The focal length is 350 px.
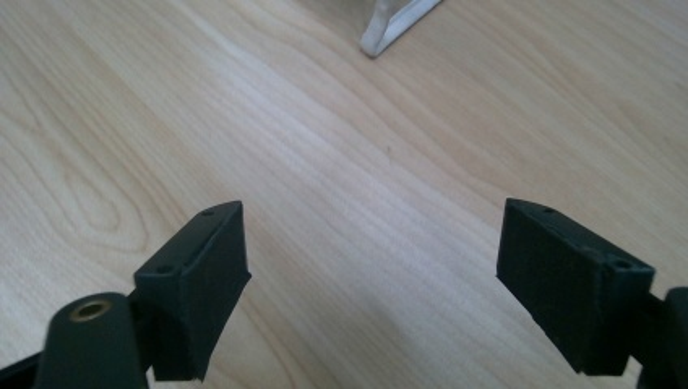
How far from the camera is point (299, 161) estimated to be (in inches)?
6.11

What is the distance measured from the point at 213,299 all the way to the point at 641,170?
0.751ft

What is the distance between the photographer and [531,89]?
203 mm

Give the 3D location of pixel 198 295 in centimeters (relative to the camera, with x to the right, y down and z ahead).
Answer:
(-2.8, 1.9, 6.8)

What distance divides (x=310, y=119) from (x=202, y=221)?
94 mm

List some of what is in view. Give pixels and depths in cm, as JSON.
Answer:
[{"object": "bag", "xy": [398, 25], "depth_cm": 19.6}]

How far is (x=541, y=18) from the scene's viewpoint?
0.23 m

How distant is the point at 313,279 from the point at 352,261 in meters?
0.02

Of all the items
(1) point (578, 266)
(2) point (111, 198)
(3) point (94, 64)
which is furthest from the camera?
(3) point (94, 64)

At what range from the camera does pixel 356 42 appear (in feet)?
0.63

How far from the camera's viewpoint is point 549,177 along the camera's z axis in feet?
0.58

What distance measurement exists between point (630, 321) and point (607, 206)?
0.14 m

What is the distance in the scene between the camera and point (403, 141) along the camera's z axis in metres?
0.17

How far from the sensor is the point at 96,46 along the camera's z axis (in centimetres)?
16.1

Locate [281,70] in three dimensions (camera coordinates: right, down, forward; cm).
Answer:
(-3.0, -6.2, 17.5)

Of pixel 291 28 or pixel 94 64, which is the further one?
pixel 291 28

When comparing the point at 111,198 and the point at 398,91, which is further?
the point at 398,91

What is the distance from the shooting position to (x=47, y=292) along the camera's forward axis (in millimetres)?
117
